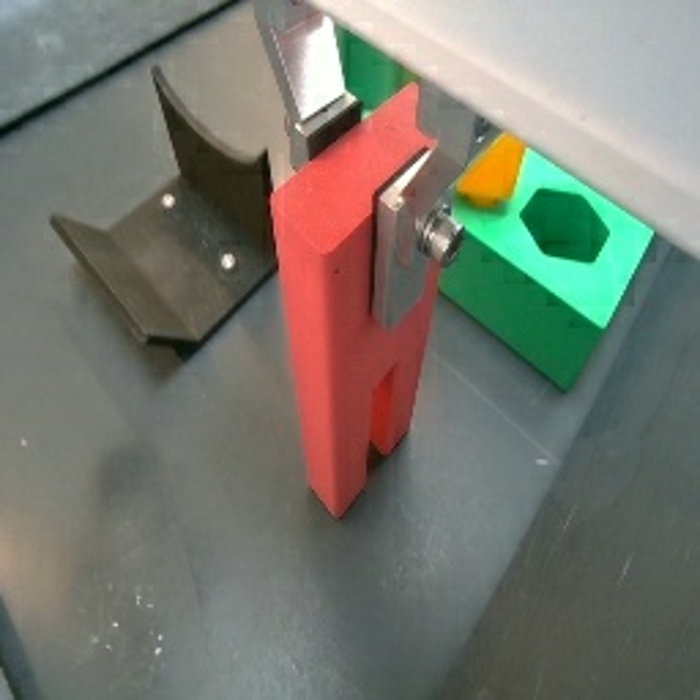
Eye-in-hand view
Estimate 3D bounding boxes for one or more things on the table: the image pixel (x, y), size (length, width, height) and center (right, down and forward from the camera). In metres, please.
1. black curved bracket: [195, 250]; [0.117, 0.104, 0.062]; [-0.127, -0.063, 0.291] m

